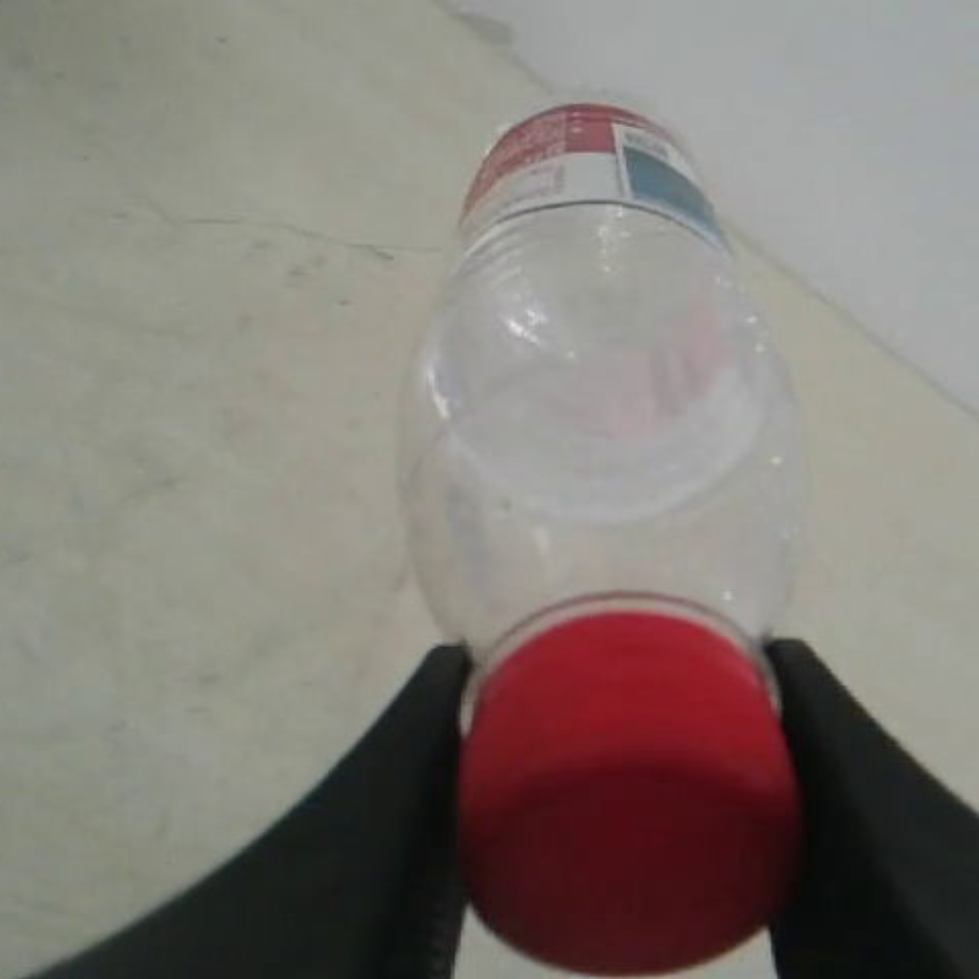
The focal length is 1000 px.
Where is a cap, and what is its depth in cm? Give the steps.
Pixel: (629, 790)
Edge pixels: (459, 792), (798, 792)
Span in the image = 798 - 459 = 339 px
Real span ≈ 3.0 cm
Distance = focal length × real span / span in the image = 1000 × 3.0 / 339 = 8.8 cm
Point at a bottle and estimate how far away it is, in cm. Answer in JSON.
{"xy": [643, 667], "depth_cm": 9.0}
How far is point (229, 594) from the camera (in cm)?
25.8
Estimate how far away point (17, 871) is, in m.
0.21
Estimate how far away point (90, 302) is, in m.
0.27
